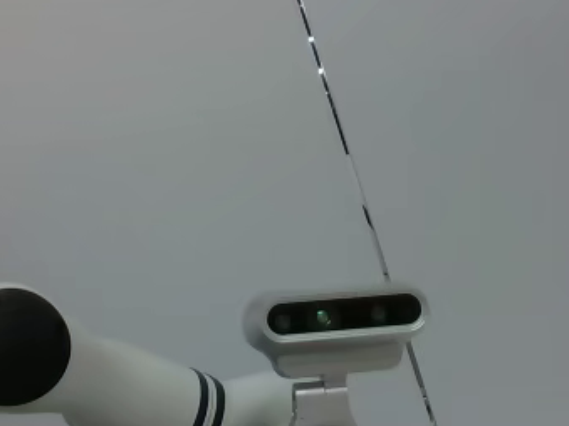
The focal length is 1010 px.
Please report the distance between the lens and the spot at pixel (284, 195). roughly 89.0 cm
Please report the distance between the lens and the spot at pixel (514, 76). roughly 90.5 cm
Please report the distance between the lens and the spot at pixel (178, 215). roughly 88.6 cm
Please report the distance between the lens and the spot at pixel (485, 208). roughly 90.1 cm
